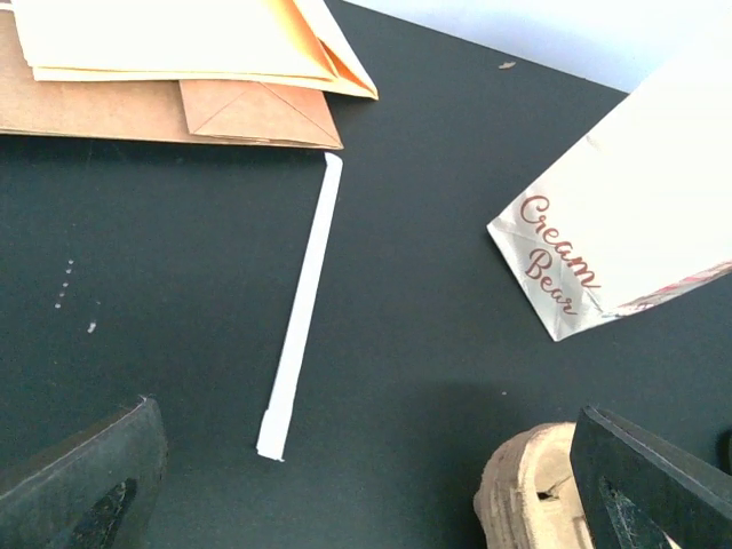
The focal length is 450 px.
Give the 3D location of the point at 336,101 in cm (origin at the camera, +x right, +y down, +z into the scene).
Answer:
(-2.7, -15.6, 39.6)

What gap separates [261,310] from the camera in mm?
271

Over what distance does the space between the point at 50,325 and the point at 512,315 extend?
0.984 feet

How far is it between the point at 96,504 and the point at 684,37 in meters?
0.848

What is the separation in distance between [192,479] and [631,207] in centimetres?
29.4

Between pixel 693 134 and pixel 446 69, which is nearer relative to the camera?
pixel 693 134

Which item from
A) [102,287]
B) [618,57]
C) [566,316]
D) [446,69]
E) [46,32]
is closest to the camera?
[102,287]

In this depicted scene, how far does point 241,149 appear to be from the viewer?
0.328 meters

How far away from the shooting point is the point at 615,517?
8.1cm

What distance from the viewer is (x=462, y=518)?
254mm

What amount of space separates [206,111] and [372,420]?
23.3 centimetres

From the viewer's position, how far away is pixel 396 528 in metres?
0.238

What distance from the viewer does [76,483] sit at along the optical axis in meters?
0.068

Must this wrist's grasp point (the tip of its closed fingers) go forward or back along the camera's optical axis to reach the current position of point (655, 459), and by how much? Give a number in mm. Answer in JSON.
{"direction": "back", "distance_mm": 27}

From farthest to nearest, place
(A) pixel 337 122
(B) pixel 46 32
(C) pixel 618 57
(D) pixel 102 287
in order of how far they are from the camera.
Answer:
(C) pixel 618 57, (A) pixel 337 122, (B) pixel 46 32, (D) pixel 102 287

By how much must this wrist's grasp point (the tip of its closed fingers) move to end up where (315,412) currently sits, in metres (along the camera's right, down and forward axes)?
(-0.030, 0.043, 0.157)

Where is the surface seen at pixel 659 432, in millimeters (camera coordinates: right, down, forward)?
(228, 121, 345)

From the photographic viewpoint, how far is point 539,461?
22.2 centimetres

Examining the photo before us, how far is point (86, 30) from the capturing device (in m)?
0.285

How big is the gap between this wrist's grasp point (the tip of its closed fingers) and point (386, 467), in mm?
174

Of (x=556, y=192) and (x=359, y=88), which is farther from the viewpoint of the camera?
(x=359, y=88)

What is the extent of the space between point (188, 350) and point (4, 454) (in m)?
0.087

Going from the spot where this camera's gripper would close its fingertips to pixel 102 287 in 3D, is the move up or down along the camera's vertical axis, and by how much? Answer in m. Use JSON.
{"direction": "up", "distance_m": 0.028}

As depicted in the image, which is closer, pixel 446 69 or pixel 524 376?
pixel 524 376

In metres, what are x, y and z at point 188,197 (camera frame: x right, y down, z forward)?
(-0.117, -0.052, 0.291)

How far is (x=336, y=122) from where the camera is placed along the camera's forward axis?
38.2 cm

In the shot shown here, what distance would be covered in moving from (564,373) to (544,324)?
40 millimetres
